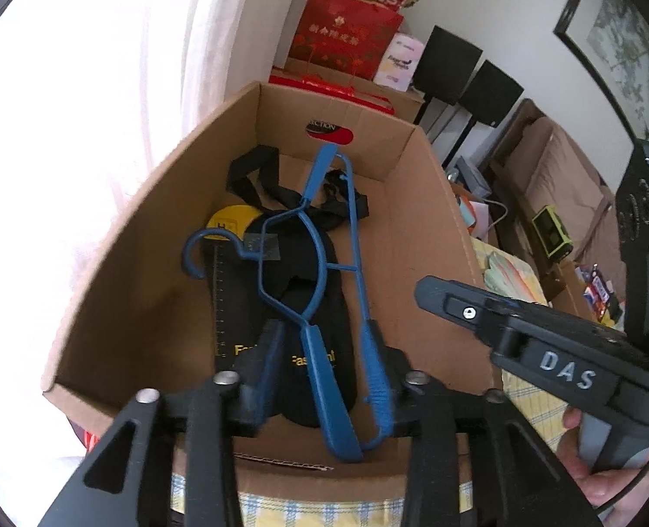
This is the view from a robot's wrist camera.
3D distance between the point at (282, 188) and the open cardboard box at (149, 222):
0.174 m
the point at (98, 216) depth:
0.268 m
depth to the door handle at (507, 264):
No door handle in this image
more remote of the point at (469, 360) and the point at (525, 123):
The point at (525, 123)
